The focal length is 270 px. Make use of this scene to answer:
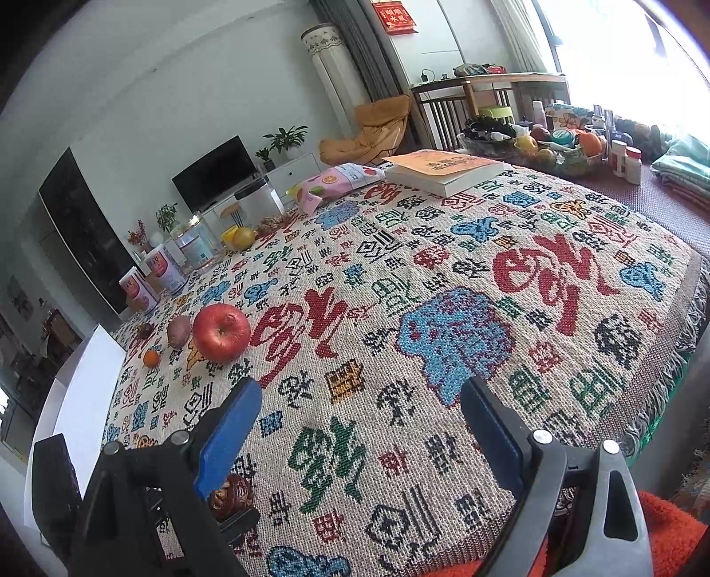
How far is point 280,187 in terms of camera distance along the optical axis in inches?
103.43

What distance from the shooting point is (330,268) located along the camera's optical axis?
0.356m

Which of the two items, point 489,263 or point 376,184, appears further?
point 376,184

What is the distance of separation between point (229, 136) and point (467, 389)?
3.182 metres

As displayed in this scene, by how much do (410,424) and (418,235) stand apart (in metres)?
0.247

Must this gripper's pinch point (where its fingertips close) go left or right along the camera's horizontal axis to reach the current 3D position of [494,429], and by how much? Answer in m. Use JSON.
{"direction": "right", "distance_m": 0.045}

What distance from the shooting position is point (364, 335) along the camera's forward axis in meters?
0.250

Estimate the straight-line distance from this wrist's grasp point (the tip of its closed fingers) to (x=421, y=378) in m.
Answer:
0.084

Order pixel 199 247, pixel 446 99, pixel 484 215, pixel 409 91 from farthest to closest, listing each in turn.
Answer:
pixel 409 91, pixel 446 99, pixel 199 247, pixel 484 215

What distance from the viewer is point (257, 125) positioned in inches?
90.59

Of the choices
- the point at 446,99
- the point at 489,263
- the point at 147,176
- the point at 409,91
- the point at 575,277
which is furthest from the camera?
the point at 147,176

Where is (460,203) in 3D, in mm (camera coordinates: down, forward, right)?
(-155, 369, 152)

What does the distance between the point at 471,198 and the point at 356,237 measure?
18.6 cm

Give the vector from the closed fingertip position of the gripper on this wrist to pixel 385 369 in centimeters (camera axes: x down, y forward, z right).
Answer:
(1.3, 8.2, 2.0)

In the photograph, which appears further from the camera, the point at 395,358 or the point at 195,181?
the point at 195,181

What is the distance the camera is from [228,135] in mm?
2252

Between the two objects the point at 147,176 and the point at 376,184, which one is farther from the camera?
the point at 147,176

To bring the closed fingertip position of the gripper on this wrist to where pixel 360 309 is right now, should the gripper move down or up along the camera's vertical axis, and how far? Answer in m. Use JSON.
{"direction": "up", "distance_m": 0.034}

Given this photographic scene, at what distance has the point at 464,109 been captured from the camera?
1.473 meters

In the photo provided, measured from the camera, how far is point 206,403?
0.848 ft

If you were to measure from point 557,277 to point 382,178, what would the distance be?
1.512 ft

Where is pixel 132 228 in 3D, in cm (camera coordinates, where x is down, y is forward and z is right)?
(-92.7, 231.6, -270.3)

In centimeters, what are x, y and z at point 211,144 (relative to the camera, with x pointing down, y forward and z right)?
(-174.4, 223.5, -158.4)

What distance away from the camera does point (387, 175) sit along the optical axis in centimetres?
53.5

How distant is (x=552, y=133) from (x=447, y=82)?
1.511 meters

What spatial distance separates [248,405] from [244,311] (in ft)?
0.943

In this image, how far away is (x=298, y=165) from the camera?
8.458 ft
